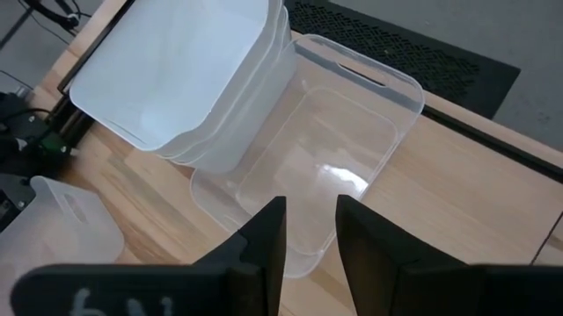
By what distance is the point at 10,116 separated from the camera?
49.4 centimetres

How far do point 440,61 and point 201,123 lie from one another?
0.630m

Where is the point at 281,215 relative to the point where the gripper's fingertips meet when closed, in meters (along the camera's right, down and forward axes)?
(-0.011, -0.002, -0.022)

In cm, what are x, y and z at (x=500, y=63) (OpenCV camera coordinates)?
(48.1, -21.4, 62.9)

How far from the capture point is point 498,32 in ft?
3.187

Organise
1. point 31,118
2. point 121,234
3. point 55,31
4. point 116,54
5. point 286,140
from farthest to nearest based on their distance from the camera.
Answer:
1. point 55,31
2. point 31,118
3. point 121,234
4. point 286,140
5. point 116,54

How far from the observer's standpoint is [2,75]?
159.4 cm

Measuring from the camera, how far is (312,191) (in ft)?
1.074

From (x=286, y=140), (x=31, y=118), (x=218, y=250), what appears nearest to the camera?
(x=218, y=250)

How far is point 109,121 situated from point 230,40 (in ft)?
0.547

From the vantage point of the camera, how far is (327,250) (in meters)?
0.306

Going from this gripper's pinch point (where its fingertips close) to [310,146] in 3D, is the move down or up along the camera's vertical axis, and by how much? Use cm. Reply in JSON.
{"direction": "up", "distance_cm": 3.5}

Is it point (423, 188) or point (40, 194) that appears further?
point (40, 194)

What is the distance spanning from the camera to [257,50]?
0.901ft

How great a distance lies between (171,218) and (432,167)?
0.346 metres

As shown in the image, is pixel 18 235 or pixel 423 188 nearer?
pixel 423 188

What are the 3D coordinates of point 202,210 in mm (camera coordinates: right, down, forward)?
(-114, 71, 401)

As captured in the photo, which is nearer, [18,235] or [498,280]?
[498,280]

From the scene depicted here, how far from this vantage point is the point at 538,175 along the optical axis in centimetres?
27.5

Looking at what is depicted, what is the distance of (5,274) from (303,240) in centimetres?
49.9

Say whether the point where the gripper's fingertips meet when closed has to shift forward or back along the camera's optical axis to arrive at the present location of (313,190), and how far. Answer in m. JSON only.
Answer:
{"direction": "forward", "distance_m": 0.218}

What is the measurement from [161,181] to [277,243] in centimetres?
40.1

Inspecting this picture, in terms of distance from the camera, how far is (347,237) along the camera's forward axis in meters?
0.088

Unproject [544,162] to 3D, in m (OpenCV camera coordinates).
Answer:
(0.264, 0.003, 0.286)

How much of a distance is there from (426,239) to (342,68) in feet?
0.742

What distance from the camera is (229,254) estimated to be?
0.063 m

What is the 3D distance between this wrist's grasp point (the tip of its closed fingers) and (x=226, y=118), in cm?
19.3
